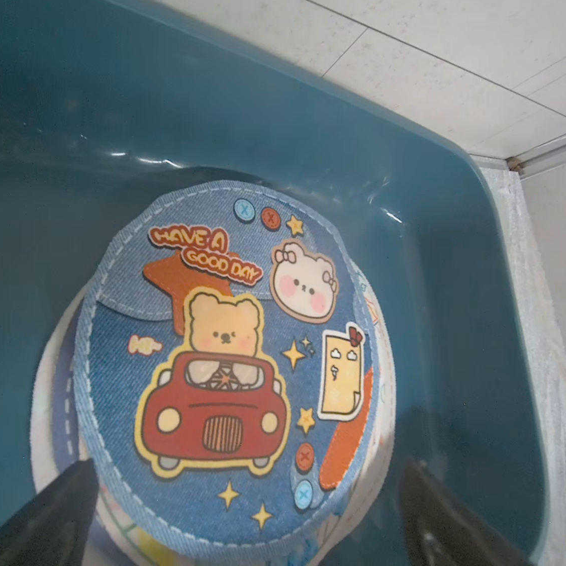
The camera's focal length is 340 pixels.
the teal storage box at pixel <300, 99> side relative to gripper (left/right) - right
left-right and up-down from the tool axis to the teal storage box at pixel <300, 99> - right by 0.024 metres; up by 0.084 metres
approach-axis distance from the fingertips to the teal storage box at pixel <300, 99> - 0.119 metres
